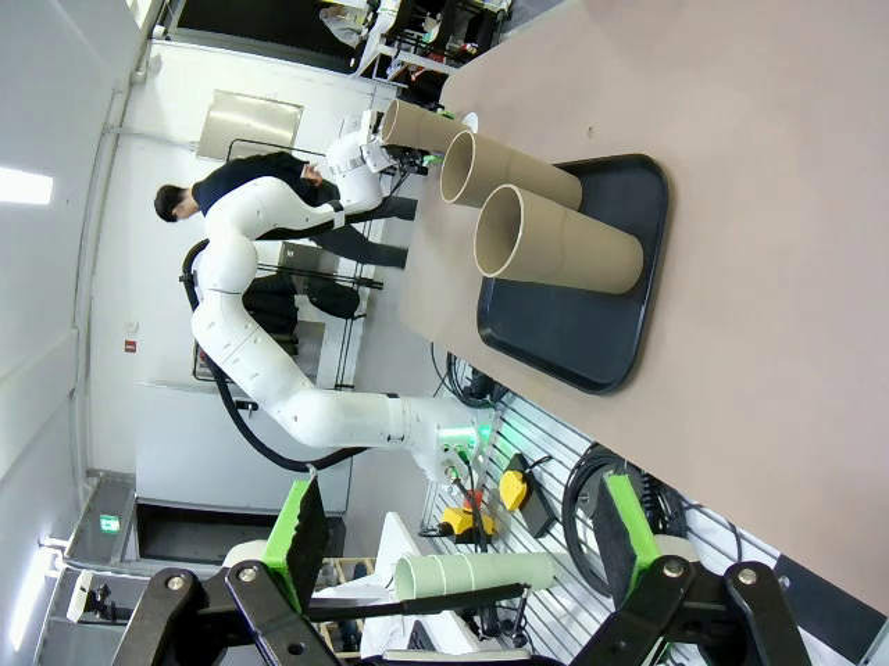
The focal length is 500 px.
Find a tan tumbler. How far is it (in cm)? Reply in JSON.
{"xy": [532, 239], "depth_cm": 41.3}
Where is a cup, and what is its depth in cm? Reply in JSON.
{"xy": [411, 125], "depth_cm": 83.9}
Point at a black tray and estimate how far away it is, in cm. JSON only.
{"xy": [578, 336], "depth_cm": 57.1}
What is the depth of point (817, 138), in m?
0.302
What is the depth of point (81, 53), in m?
2.201
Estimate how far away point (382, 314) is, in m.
3.960
